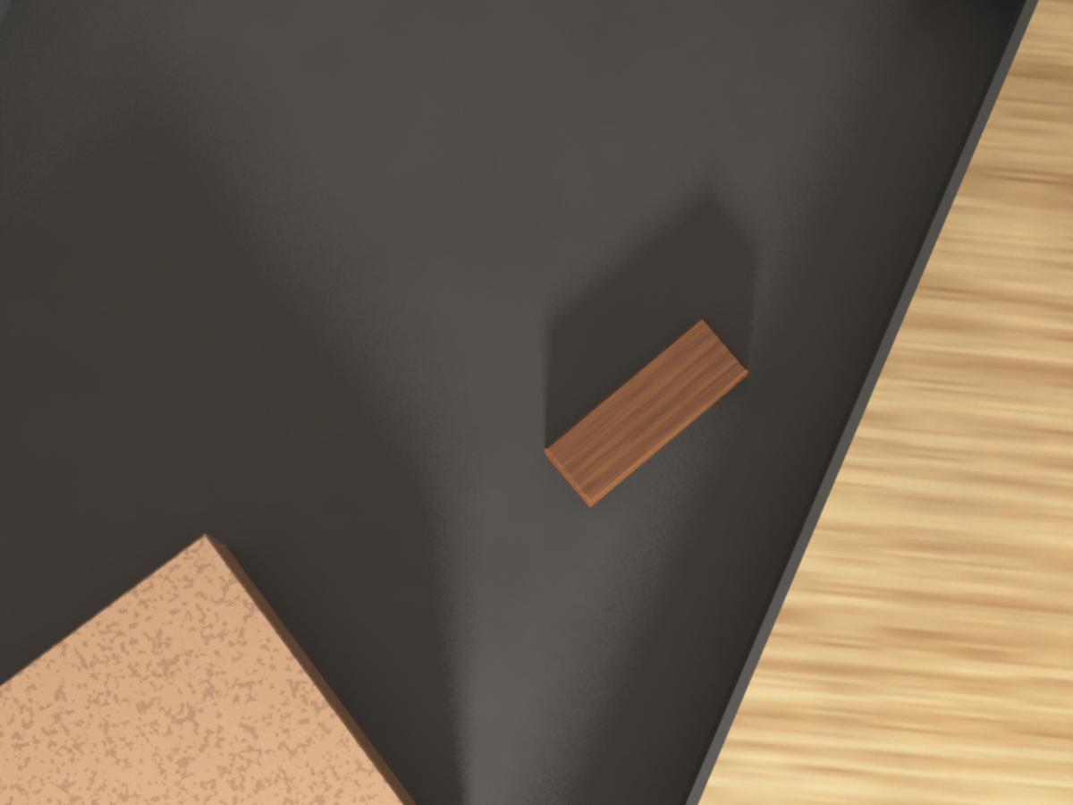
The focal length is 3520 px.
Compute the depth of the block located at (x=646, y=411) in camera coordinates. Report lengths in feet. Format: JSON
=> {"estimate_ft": 4.7}
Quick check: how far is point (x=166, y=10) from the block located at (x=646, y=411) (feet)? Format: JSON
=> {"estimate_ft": 0.9}
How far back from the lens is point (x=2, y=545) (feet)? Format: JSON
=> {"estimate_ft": 4.8}
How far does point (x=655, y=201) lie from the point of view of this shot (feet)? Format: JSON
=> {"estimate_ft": 4.8}
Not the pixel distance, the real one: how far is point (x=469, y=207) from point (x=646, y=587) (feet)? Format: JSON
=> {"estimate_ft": 0.6}
